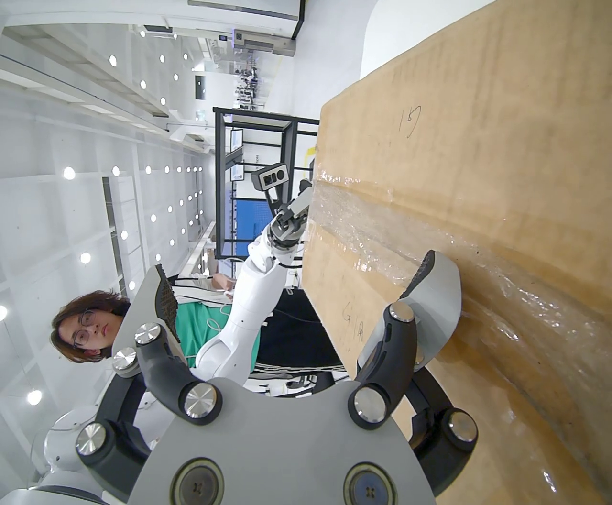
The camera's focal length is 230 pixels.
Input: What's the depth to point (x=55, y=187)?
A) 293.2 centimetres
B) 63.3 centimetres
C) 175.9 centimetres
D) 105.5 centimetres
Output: A
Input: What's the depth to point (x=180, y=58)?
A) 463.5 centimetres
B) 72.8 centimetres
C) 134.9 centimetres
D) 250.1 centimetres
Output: A
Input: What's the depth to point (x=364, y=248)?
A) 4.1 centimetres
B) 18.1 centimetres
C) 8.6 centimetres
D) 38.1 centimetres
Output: B
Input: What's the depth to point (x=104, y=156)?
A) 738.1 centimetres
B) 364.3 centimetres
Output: B
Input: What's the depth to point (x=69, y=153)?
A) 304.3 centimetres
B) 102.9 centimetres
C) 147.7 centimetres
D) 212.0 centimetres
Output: A
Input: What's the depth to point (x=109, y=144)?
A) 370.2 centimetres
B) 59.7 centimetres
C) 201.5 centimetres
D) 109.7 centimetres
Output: A
